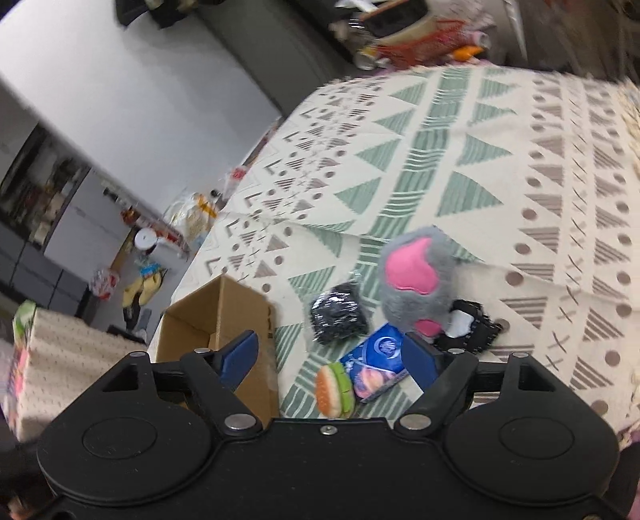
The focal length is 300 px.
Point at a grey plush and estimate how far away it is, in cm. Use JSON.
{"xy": [403, 307], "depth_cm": 23.8}
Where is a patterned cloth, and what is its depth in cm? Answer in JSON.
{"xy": [516, 161], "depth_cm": 29.8}
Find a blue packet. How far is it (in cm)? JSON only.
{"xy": [374, 367], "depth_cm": 26.4}
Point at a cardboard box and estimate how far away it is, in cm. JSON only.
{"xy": [223, 309], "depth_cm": 31.7}
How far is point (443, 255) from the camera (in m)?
0.235
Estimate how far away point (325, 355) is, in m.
0.324
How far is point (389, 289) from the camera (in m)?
0.243
